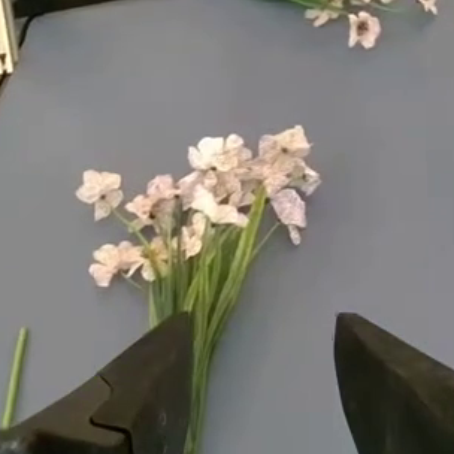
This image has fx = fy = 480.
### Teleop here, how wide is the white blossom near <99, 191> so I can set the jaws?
Roughly 3.2 cm.

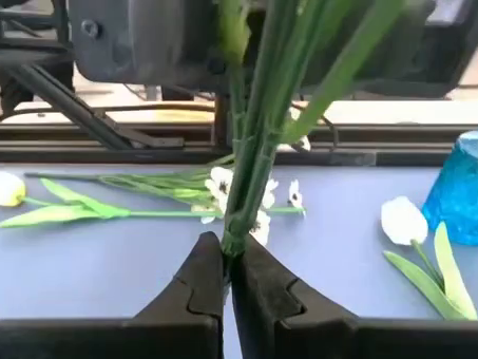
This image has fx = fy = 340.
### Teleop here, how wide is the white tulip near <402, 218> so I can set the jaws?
Roughly 3.3 cm.

